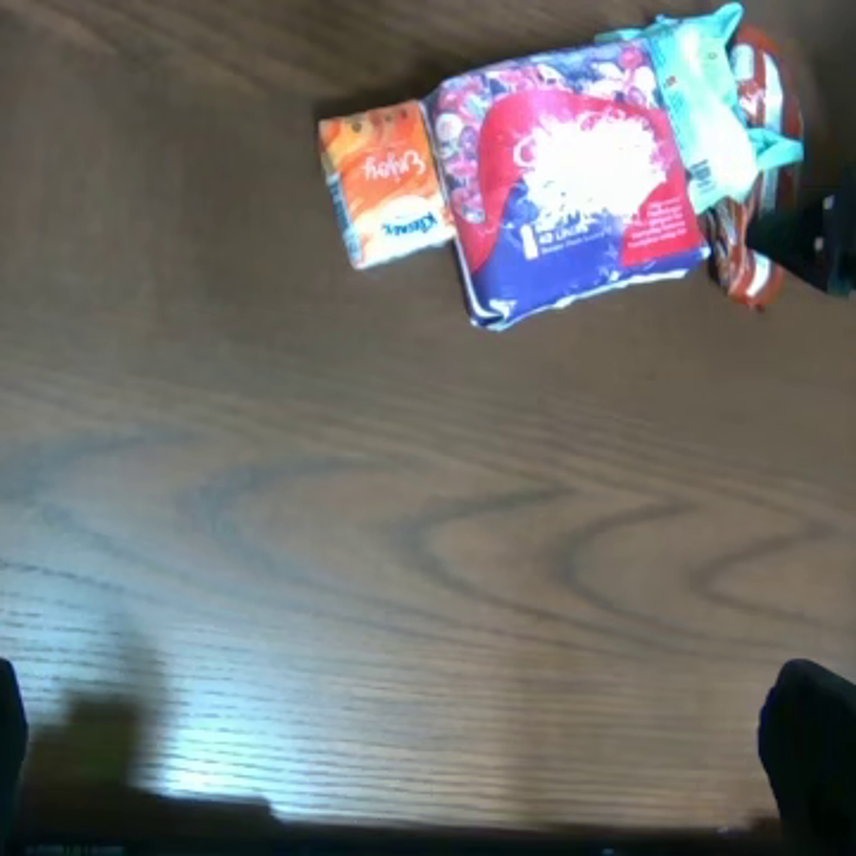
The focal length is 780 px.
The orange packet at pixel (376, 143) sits 13.4in from the gripper's fingertips.
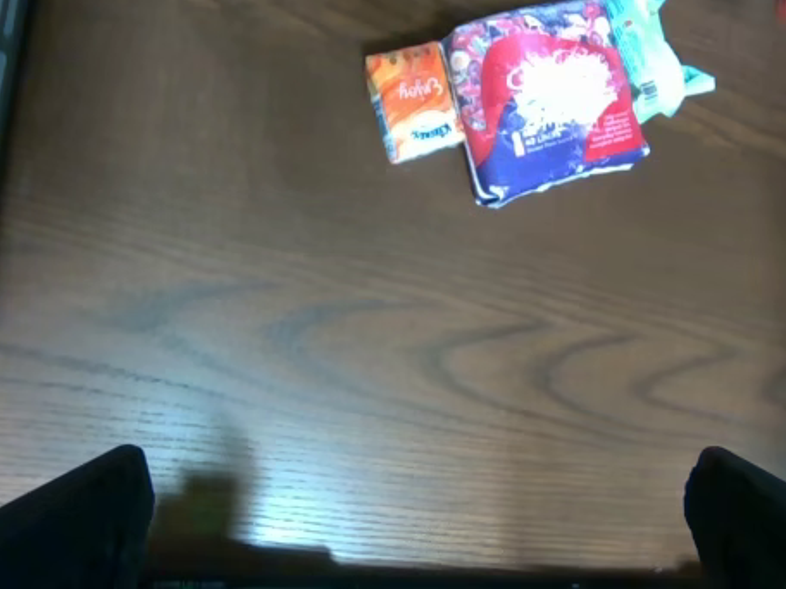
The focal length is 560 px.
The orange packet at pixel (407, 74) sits 13.3in from the gripper's fingertips.
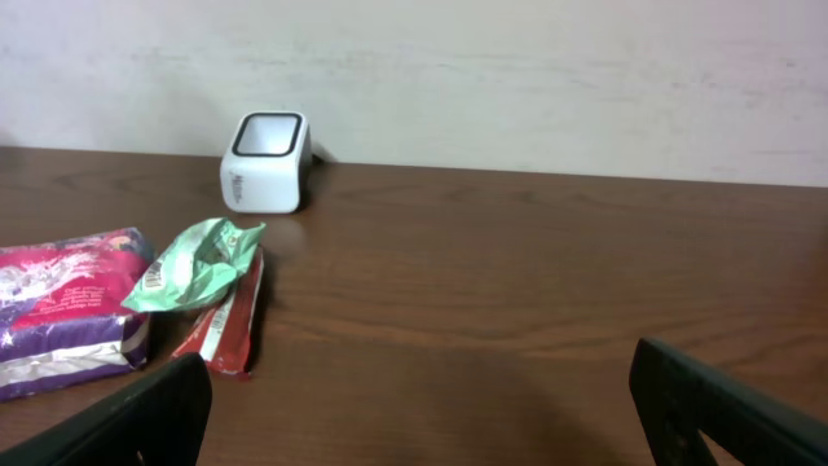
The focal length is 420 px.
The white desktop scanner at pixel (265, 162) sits 16.4in from the gripper's fingertips.
